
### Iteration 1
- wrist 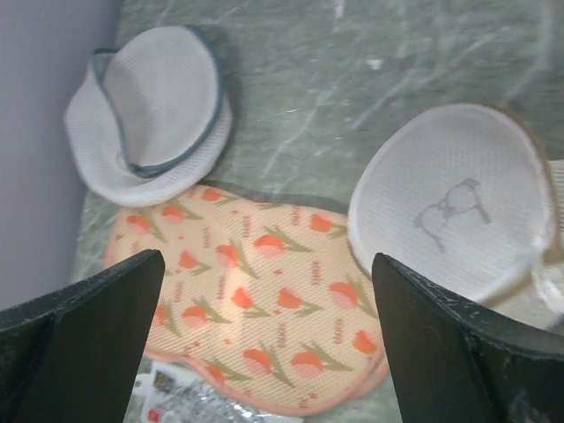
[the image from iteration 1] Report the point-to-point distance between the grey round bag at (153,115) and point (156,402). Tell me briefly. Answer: I get 31.8 cm.
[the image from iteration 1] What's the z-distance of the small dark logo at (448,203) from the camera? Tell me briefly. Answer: 29.1 cm or so.

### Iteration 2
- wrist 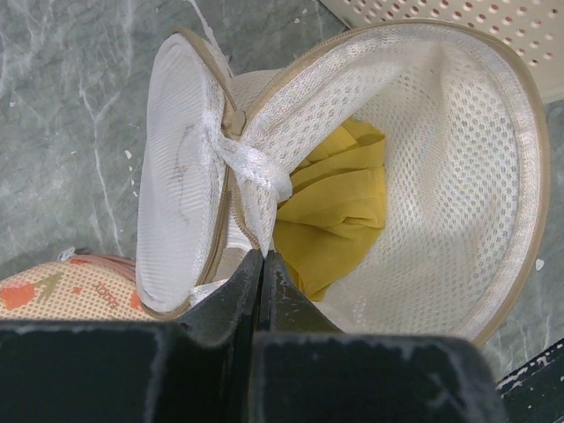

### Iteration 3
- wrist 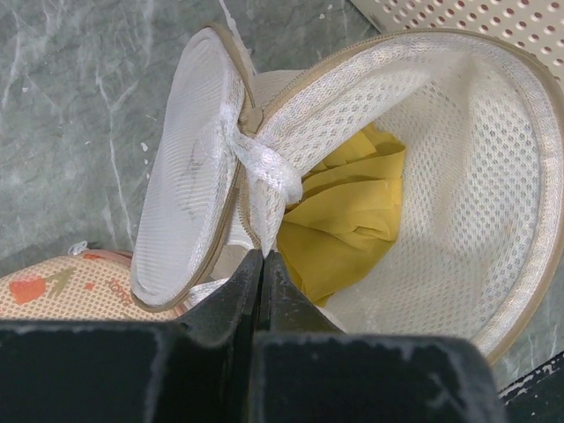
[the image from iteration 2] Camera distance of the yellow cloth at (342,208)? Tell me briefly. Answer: The depth is 22.8 cm.

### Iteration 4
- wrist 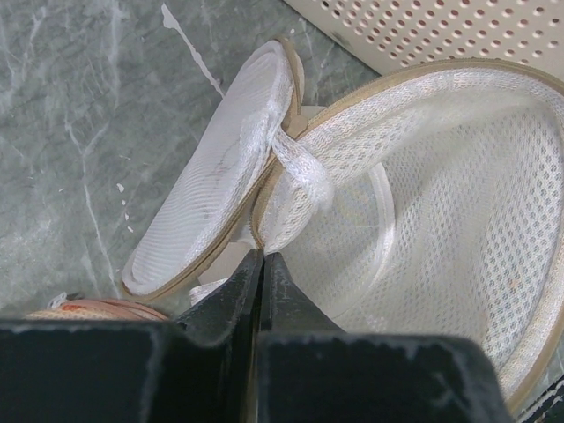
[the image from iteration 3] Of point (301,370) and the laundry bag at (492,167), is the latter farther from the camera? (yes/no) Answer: yes
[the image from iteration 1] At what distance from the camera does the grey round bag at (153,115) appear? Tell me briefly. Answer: I'd say 42.3 cm.
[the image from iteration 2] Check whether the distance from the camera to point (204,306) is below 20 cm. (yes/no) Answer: yes
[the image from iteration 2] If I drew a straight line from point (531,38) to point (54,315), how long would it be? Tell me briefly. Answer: 33.3 cm
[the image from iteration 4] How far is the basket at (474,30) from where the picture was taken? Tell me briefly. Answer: Roughly 22.1 cm from the viewpoint.
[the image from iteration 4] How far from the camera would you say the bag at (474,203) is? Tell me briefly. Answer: Approximately 19.8 cm.
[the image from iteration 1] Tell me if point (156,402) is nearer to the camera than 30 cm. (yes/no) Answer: no
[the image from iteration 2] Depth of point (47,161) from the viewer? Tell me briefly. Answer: It's roughly 28.3 cm from the lens.
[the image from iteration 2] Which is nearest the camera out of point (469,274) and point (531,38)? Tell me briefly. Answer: Going with point (469,274).
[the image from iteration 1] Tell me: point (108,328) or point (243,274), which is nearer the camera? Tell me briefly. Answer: Point (108,328) is nearer the lens.
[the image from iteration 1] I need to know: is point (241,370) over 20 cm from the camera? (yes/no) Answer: yes
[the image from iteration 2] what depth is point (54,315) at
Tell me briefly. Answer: 25.2 cm from the camera.
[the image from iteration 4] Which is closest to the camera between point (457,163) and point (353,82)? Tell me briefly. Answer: Point (457,163) is nearer the lens.
